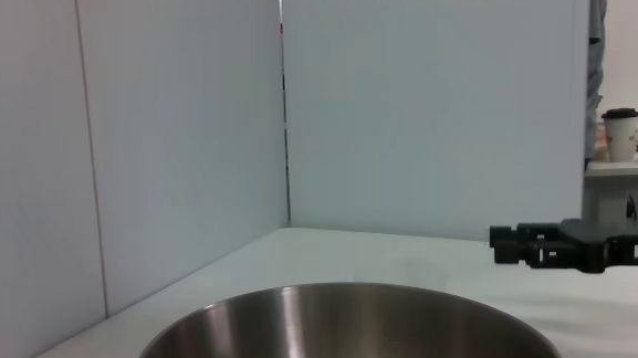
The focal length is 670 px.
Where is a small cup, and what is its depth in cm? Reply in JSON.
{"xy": [618, 135], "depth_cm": 164.5}
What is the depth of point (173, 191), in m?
0.746
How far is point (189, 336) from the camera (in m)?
0.404
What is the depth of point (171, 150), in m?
0.739
